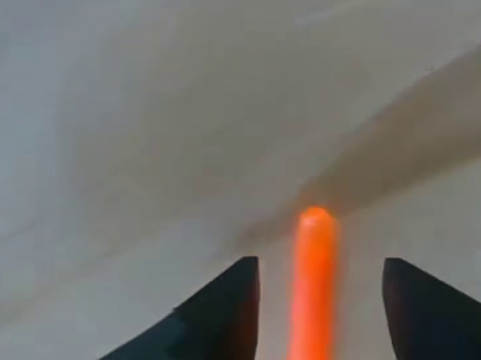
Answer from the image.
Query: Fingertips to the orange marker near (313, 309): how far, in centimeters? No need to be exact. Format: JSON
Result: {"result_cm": 2}
